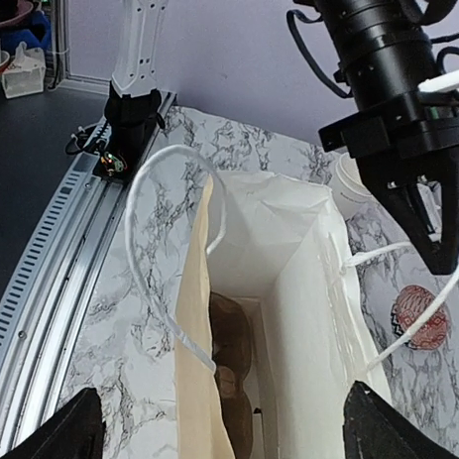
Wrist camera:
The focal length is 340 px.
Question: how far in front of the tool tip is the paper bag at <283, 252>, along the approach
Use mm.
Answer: 241

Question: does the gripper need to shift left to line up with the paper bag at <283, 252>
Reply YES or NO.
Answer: NO

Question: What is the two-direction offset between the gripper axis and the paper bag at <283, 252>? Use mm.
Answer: 64 right, 79 down

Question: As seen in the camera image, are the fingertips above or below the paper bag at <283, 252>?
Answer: below

